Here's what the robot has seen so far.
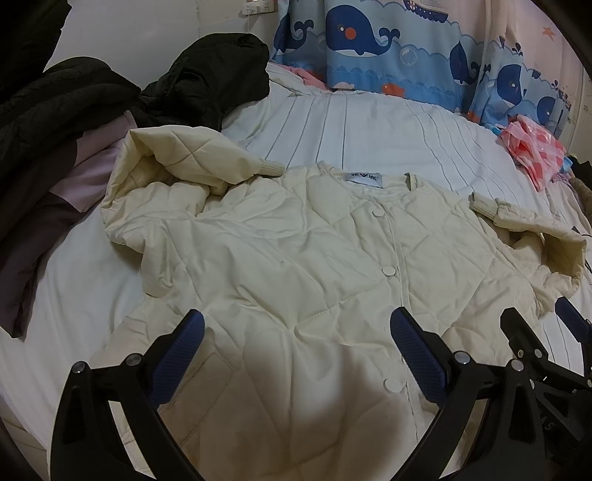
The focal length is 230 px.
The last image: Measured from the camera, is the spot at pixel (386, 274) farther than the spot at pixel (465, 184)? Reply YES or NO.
NO

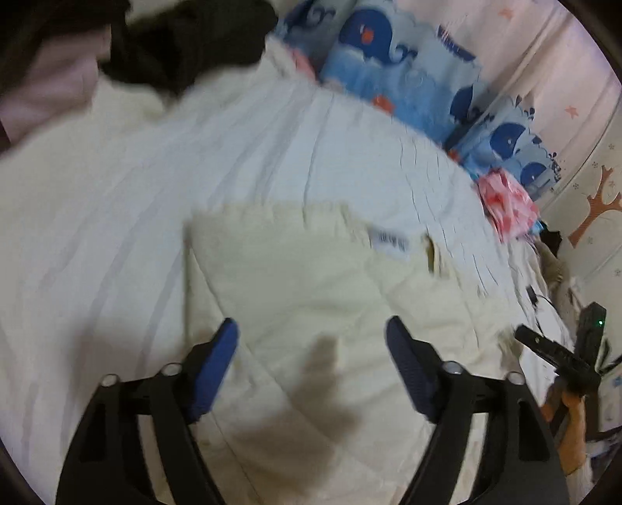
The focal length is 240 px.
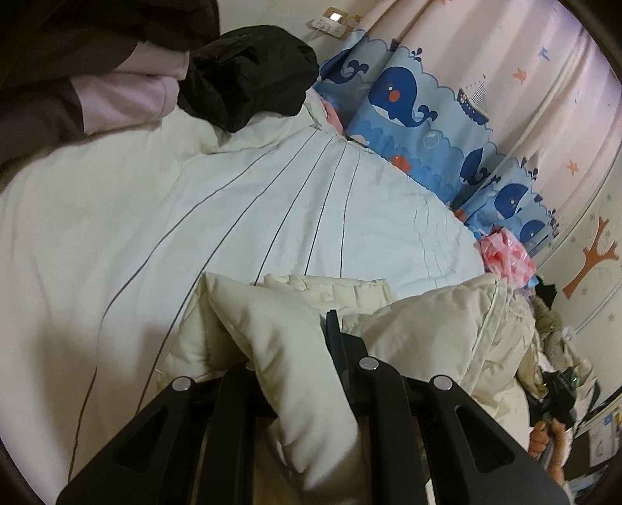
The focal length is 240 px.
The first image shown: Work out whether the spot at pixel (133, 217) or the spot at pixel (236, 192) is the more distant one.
the spot at pixel (236, 192)

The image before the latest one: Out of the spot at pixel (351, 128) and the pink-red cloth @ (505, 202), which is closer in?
the spot at pixel (351, 128)

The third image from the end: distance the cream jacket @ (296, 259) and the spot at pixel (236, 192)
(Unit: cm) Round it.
13 centimetres

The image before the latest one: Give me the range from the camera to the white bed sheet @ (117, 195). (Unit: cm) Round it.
18 centimetres

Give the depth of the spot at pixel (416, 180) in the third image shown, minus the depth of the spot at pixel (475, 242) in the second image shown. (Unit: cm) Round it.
39 centimetres

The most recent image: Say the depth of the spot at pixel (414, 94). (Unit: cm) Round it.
69 centimetres

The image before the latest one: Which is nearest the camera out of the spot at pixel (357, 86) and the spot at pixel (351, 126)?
the spot at pixel (351, 126)

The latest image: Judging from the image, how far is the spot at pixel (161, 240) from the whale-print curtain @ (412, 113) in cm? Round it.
94 centimetres

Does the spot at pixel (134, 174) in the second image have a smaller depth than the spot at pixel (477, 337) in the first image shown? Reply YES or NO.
NO

